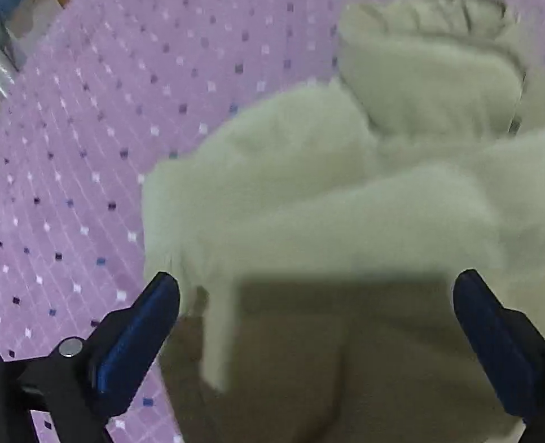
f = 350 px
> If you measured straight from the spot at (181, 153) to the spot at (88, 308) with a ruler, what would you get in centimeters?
13.7 cm
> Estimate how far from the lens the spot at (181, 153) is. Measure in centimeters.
25.5 cm
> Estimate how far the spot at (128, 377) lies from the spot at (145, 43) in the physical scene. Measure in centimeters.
35.3 cm
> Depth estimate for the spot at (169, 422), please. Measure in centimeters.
19.8 cm
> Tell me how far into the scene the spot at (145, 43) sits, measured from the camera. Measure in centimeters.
32.6 cm
